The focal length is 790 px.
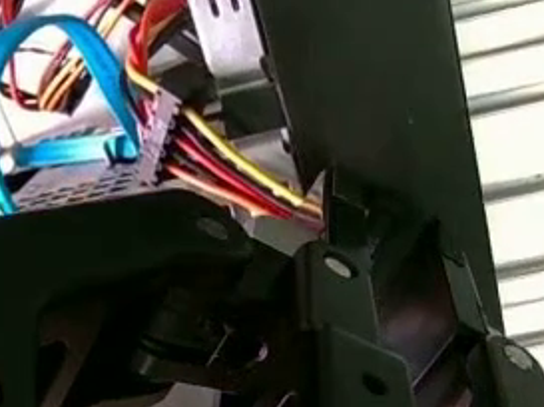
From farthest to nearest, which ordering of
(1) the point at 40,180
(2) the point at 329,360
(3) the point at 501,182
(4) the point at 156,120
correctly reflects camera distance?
1. (3) the point at 501,182
2. (1) the point at 40,180
3. (4) the point at 156,120
4. (2) the point at 329,360

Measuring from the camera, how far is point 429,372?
127mm

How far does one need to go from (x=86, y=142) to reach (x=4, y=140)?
8.7 centimetres

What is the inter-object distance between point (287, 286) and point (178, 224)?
19 mm

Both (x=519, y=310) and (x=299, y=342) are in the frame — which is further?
(x=519, y=310)

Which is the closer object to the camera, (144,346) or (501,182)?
(144,346)

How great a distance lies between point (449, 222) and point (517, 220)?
0.202m

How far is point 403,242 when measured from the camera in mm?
154

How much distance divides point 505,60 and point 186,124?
0.208 m

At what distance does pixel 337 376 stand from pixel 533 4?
0.890 feet

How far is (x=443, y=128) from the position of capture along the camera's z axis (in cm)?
16.0

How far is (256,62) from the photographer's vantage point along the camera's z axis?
0.533 ft

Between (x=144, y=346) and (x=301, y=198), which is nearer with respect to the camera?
(x=144, y=346)

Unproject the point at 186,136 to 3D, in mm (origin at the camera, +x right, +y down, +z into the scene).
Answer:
(-17, -13, 163)

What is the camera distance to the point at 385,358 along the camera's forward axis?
9.8cm

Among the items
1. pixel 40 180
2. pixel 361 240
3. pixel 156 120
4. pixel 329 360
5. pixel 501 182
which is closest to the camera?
pixel 329 360

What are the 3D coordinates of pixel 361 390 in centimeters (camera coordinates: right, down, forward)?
(1.0, 2.2, 8.9)

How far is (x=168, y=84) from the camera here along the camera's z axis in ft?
0.520

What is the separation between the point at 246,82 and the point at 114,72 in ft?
0.211

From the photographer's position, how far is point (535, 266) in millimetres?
363

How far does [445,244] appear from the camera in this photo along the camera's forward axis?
15.5 cm

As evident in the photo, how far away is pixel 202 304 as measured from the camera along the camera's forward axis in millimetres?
109

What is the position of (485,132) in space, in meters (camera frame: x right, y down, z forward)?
(0.092, -0.030, 0.342)
